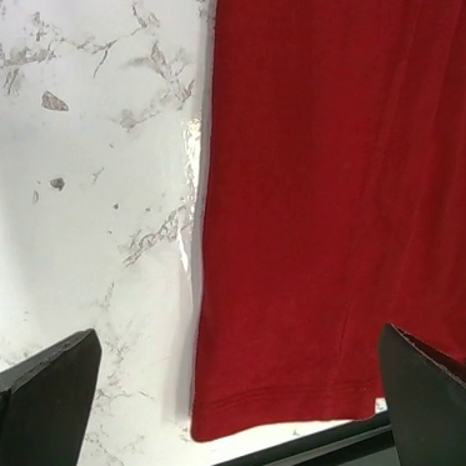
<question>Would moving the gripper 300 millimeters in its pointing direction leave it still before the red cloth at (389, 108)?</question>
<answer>no</answer>
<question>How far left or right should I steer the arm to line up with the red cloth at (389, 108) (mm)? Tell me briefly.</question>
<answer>Best guess: 79 millimeters right.</answer>
